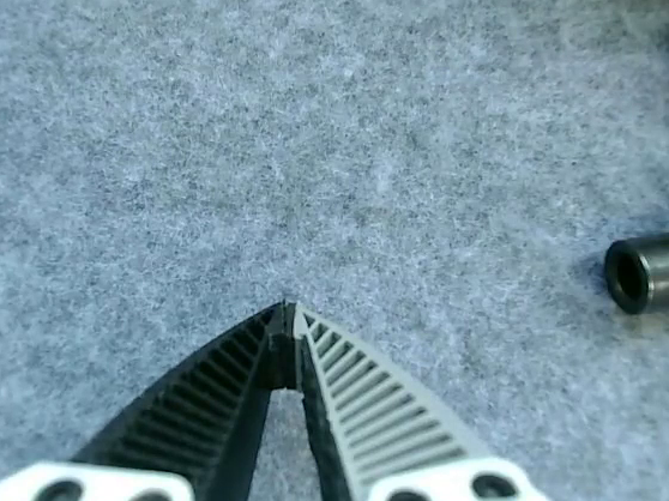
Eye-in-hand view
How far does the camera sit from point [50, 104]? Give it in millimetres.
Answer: 119
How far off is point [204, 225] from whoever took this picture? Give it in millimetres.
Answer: 122
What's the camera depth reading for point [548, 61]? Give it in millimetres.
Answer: 127
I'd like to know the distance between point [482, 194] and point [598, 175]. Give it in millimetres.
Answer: 27
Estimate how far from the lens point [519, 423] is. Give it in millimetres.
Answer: 129
